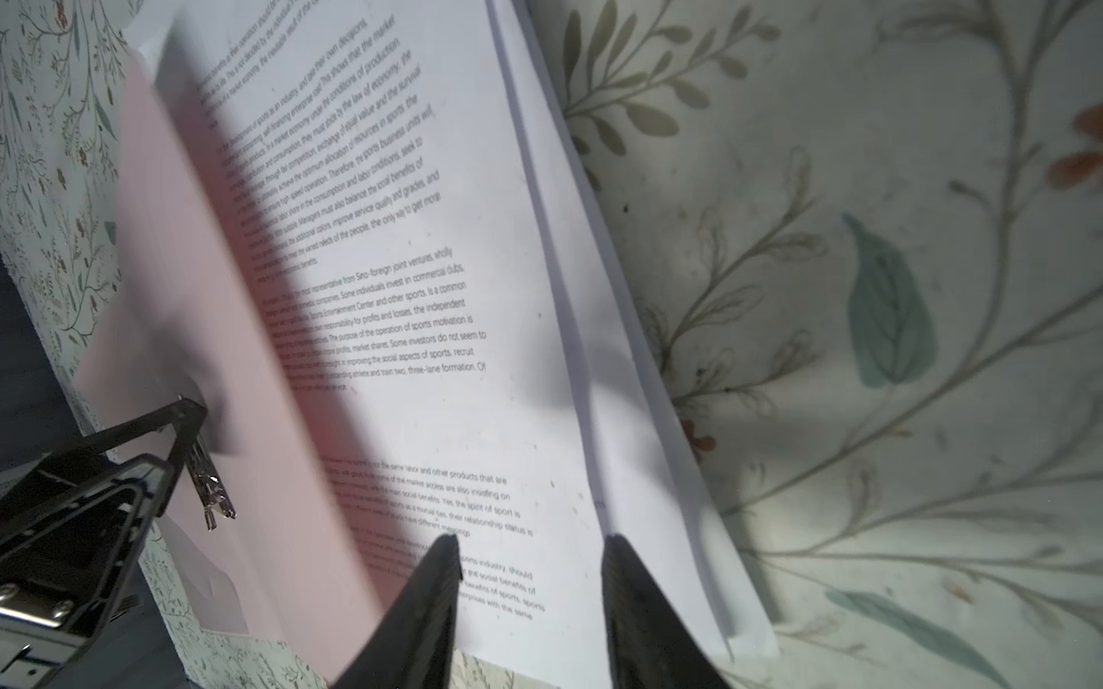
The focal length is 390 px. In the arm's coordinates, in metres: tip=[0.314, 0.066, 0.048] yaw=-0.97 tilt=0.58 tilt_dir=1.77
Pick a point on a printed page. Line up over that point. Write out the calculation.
Printed page: pixel (346, 125)
Where the gripper would land: (589, 473)
Offset right in the image ≈ -0.098 m
Offset up in the image ≈ 0.107 m
Image right, in the arm's axes = (cos(yaw), sin(yaw)) = (cos(-0.97), sin(-0.97)) = (0.565, -0.825)
Image up, in the arm's axes = (-sin(yaw), cos(yaw)) = (0.825, 0.565)
Move = offset right × image right + offset up × image up = -0.098 × (0.565, -0.825) + 0.107 × (0.825, 0.565) = (0.033, 0.141) m
New position = tip + move = (0.314, 0.066) + (0.033, 0.141) = (0.347, 0.207) m
Length of the move = √(0.033² + 0.141²) = 0.145 m
Already lined up (within 0.02 m)? 0.145 ≥ 0.02, so no
